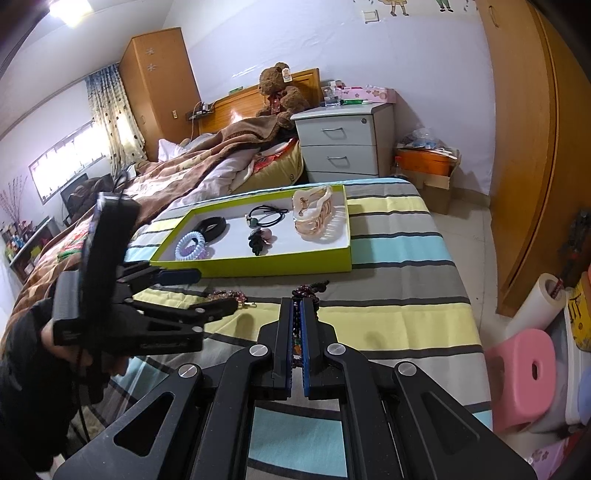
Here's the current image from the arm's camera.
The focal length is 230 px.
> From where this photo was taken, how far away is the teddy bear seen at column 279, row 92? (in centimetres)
107.2 cm
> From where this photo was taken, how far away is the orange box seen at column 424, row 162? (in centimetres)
94.4 cm
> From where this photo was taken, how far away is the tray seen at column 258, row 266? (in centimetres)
24.6 cm
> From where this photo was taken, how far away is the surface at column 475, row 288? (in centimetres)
66.2 cm
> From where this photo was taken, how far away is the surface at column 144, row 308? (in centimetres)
14.6 cm
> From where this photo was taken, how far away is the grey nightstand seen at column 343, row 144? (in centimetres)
92.6 cm
